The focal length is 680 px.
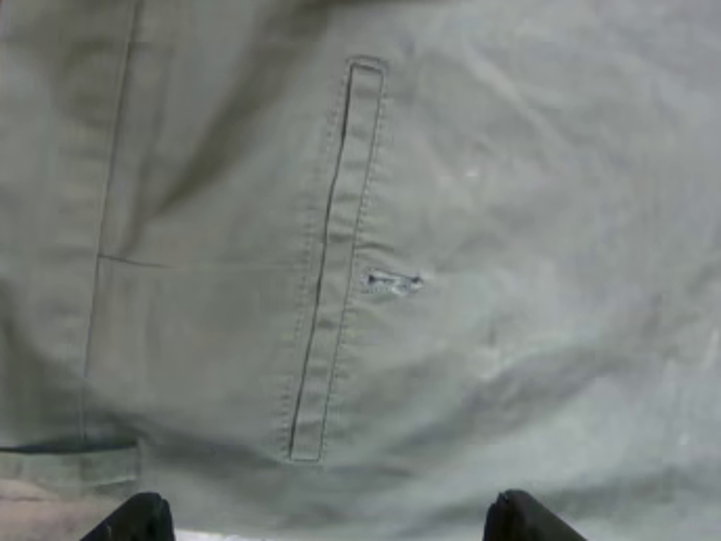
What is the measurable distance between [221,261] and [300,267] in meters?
0.027

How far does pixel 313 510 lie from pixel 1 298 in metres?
0.132

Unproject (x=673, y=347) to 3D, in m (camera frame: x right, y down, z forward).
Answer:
(0.132, 0.033, 0.292)

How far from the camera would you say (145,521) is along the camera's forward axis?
0.081 meters

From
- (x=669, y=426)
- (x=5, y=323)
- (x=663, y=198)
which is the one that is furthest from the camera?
(x=669, y=426)

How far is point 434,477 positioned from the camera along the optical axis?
0.265 m

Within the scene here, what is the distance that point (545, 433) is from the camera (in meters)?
0.279

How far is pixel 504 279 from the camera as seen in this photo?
0.850 ft

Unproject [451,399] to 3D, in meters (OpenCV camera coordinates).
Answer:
(0.034, 0.049, 0.260)

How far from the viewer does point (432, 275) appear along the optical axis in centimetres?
24.8

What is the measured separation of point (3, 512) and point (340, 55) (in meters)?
0.188

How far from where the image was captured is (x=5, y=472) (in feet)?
0.715

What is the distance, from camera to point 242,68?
21.1cm

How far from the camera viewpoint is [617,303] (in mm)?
279

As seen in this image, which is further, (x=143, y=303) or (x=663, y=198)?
(x=663, y=198)

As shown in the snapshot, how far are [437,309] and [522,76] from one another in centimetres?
8.8

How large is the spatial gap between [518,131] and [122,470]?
0.599 feet

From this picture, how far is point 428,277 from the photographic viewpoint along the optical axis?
0.247 m

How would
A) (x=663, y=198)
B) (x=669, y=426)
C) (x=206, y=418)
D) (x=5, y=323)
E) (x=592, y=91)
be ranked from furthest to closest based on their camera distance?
(x=669, y=426) → (x=663, y=198) → (x=592, y=91) → (x=206, y=418) → (x=5, y=323)

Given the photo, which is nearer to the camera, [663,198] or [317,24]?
[317,24]

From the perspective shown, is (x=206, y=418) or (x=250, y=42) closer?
(x=250, y=42)

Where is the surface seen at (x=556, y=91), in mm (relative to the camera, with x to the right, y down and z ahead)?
(70, -64, 248)
